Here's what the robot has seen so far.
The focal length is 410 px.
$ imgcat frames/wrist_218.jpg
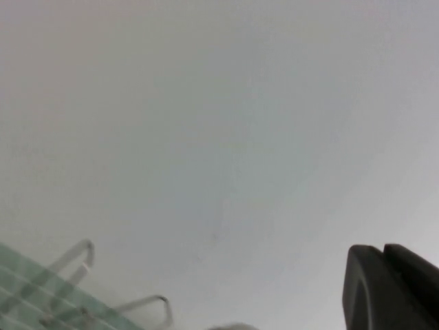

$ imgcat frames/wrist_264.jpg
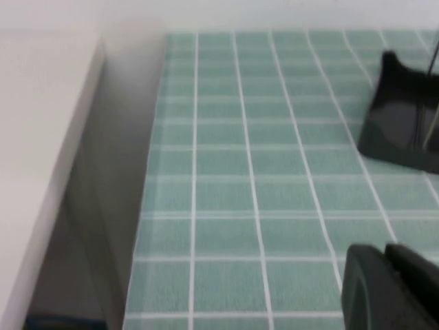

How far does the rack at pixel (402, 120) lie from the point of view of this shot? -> Around 41.5 cm.
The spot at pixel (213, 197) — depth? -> Around 31.8 cm.
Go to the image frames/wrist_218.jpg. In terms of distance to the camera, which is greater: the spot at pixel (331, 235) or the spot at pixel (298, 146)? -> The spot at pixel (331, 235).
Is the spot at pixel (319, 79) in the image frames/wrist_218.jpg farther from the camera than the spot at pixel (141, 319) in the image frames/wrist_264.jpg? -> Yes.
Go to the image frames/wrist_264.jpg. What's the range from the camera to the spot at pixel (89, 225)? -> Around 64.5 cm.
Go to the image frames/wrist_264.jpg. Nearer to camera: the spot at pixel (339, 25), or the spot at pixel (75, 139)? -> The spot at pixel (75, 139).
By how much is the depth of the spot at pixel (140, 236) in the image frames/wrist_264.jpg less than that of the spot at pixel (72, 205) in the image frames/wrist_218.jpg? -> 23.7 cm.
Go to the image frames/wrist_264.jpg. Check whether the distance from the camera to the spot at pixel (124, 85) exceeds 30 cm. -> Yes.
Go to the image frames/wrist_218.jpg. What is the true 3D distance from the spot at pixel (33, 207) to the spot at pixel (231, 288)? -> Around 33.1 cm.
